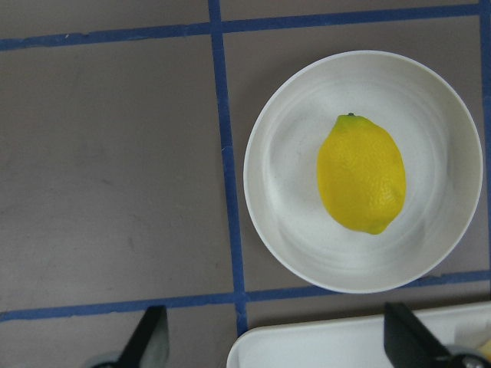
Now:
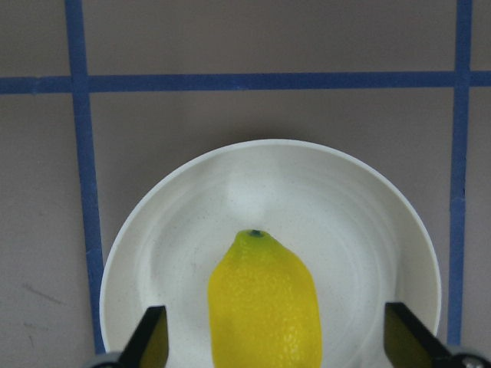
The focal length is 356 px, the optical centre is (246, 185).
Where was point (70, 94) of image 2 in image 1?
[209, 35]
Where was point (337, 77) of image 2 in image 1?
[395, 12]
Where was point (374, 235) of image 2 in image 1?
[428, 124]
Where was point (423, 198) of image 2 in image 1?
[462, 98]
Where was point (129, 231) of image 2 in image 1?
[261, 122]
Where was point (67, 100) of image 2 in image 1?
[208, 39]
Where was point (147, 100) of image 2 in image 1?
[262, 36]
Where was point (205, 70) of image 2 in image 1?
[302, 12]
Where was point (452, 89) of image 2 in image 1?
[478, 16]
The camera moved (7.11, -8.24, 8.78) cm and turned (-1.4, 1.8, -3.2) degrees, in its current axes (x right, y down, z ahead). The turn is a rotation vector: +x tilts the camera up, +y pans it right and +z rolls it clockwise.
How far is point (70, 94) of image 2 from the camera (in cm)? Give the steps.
Same point in image 1: (209, 35)
Lens distortion: small
Corrected for the turn = (209, 35) rotated by (1.4, -1.8, 3.2) degrees = (206, 22)
Disparity in x = 206 - 70 = 136 px
Pixels from centre = 206 - 246 = -40 px
Depth = (focal length × move right - pixels from centre × move ahead) / disparity = (356 × 7.11 - (-40) × 8.78) / 136 = (2531.16 - (-351.2)) / 136 = 2882.36 / 136 = 21.2 cm
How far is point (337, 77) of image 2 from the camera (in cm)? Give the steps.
Same point in image 1: (395, 12)
Lens distortion: small
Corrected for the turn = (395, 12) rotated by (1.4, -1.8, 3.2) degrees = (393, 12)
Disparity in y = 12 - 77 = -65 px
Pixels from centre = 12 - 185 = -173 px
Depth = (focal length × move down - pixels from centre × move ahead) / disparity = (356 × (-8.24) - (-173) × 8.78) / (-65) = (-2933.44 - (-1518.94)) / (-65) = -1414.5 / (-65) = 21.8 cm
